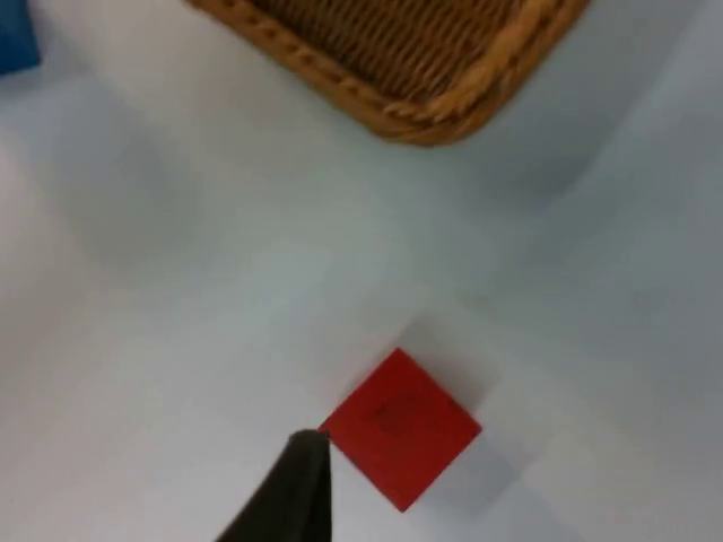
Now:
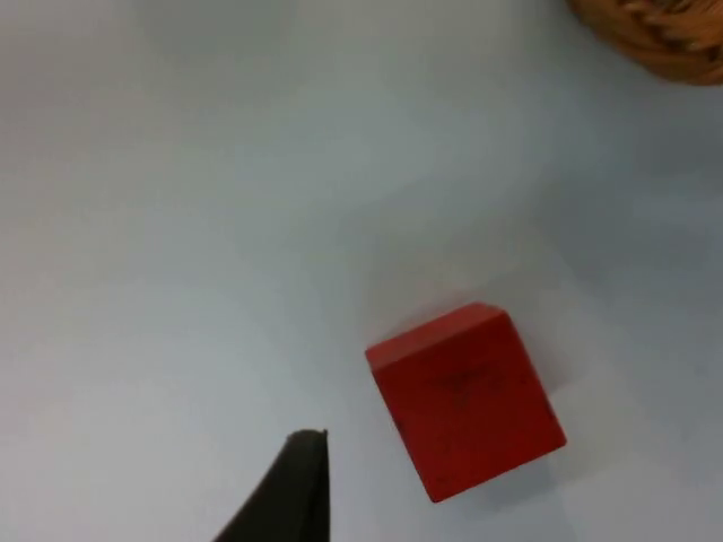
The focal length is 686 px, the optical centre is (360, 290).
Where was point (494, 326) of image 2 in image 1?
[392, 361]
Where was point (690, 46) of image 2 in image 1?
[435, 119]
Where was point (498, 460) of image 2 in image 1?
[436, 460]
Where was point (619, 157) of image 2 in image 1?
[457, 205]
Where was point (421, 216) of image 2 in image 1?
[330, 305]
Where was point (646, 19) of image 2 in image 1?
[399, 113]
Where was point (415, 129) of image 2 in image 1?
[300, 246]
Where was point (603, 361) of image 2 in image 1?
[513, 359]
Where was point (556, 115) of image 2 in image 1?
[398, 195]
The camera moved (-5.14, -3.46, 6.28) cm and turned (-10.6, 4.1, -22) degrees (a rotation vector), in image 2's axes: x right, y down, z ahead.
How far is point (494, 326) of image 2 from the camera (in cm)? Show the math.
In image 1: (392, 361)
Lens distortion: small
Corrected for the turn = (392, 361) rotated by (10.6, -4.1, 22) degrees = (339, 234)
Parallax in x = 339 - 494 = -155 px
Pixels from centre = 339 - 360 = -21 px
Depth = (focal length · move right - pixels from centre · move ahead) / parallax = (686 · (-5.14) - (-21) · 6.28) / (-155) = (-3526.04 - (-131.88)) / (-155) = -3394.16 / (-155) = 21.9 cm
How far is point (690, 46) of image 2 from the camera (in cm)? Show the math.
In image 1: (435, 119)
Lens distortion: small
Corrected for the turn = (435, 119) rotated by (10.6, -4.1, 22) degrees = (476, 16)
Parallax in x = 476 - 690 = -214 px
Pixels from centre = 476 - 360 = 116 px
Depth = (focal length · move right - pixels from centre · move ahead) / parallax = (686 · (-5.14) - 116 · 6.28) / (-214) = (-3526.04 - 728.48) / (-214) = -4254.52 / (-214) = 19.9 cm
